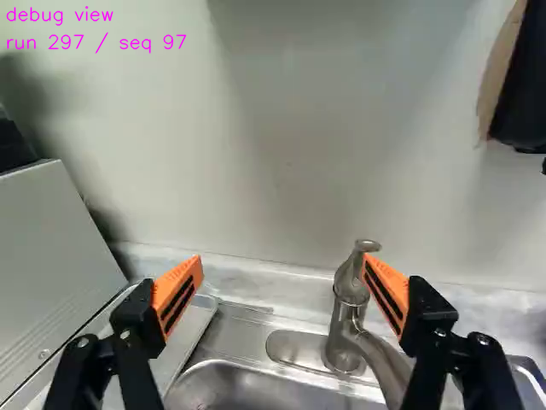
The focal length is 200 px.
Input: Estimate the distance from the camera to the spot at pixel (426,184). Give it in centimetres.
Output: 29.0
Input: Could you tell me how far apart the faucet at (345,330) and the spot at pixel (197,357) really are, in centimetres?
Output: 27.0
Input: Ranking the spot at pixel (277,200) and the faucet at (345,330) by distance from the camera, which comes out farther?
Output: spot at pixel (277,200)
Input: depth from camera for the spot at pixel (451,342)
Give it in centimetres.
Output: 10.2
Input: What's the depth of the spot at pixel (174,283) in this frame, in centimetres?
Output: 13.7
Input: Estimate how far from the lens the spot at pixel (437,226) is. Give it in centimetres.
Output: 31.6
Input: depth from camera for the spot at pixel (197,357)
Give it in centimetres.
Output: 36.2
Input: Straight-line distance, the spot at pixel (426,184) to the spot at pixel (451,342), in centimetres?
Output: 24.8
